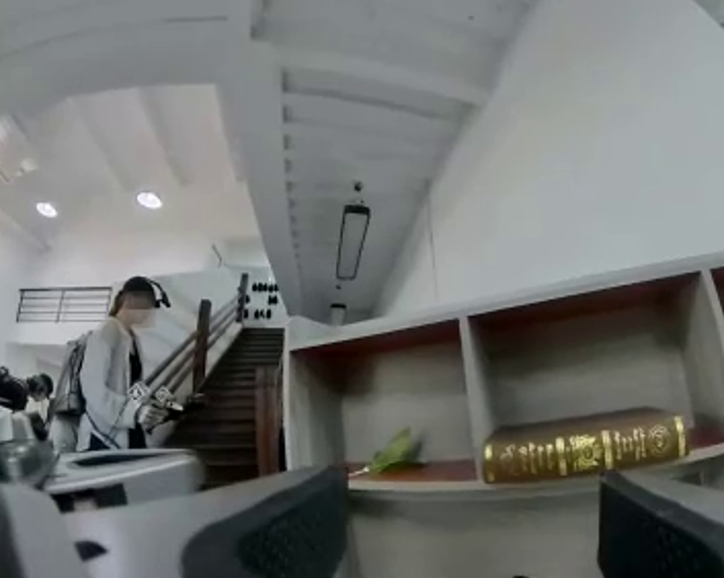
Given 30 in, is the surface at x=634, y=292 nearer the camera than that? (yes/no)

Yes

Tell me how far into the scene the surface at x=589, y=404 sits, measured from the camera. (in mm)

343 mm

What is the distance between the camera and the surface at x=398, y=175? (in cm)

240.9 cm

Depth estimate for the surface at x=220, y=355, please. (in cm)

500.3 cm

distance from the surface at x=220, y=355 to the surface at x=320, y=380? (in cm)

501.6 cm

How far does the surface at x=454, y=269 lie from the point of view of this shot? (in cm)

176.9 cm

